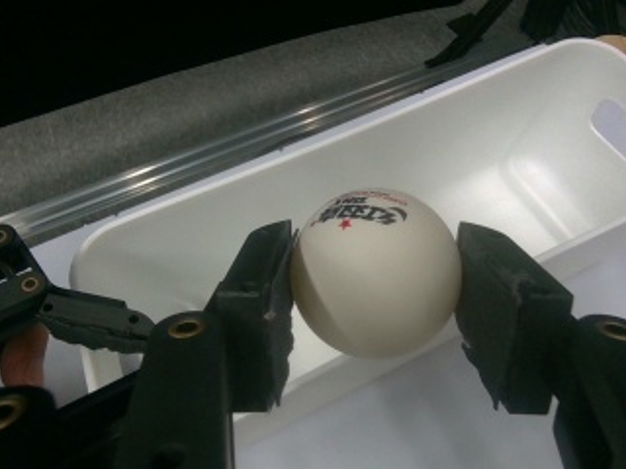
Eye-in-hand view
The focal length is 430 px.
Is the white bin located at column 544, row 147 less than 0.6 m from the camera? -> yep
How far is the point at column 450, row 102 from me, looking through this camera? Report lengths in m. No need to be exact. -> 0.22 m
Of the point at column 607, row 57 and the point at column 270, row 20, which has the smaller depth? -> the point at column 607, row 57
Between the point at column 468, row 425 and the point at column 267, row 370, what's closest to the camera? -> the point at column 267, row 370
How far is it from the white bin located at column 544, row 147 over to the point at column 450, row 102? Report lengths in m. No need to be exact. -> 0.10 m
